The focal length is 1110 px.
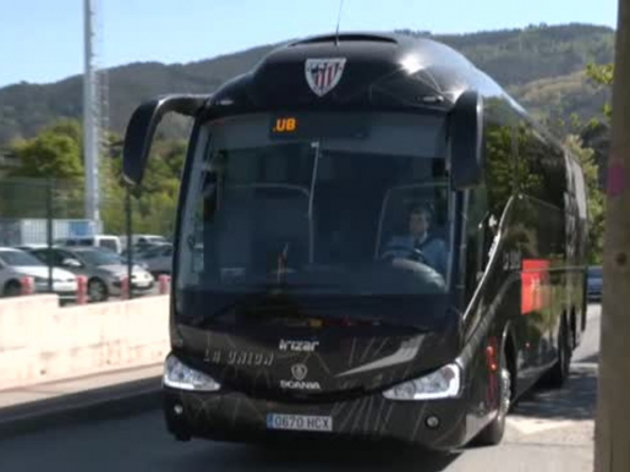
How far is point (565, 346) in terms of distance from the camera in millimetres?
15460

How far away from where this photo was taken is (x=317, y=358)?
8082mm

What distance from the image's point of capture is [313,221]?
27.6ft

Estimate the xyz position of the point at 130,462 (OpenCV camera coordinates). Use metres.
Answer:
(-1.58, 1.94, 9.59)

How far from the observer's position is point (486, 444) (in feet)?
32.6

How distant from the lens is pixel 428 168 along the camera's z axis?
27.5 feet

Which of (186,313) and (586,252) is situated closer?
(186,313)

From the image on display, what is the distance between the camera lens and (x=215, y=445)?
1033 centimetres

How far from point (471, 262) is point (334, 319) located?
1.16m

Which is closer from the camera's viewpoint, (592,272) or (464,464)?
(464,464)

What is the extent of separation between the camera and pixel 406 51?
8.86m

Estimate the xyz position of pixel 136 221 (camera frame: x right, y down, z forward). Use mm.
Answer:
(-3066, -242, 19230)

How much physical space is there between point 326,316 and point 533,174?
4509mm

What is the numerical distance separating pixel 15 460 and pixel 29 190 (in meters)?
6.62

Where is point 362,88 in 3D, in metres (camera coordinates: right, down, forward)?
(0.37, -1.13, 8.56)

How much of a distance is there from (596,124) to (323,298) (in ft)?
40.1

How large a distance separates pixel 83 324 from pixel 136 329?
4.93ft

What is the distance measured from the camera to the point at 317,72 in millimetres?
8730

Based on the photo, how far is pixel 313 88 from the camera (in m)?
8.68

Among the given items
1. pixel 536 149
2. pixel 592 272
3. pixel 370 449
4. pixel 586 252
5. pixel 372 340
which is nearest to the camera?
pixel 372 340

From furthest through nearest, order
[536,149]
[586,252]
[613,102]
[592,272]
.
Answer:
[592,272]
[586,252]
[536,149]
[613,102]

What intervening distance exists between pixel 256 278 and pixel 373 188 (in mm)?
1112

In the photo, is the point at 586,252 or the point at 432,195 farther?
the point at 586,252
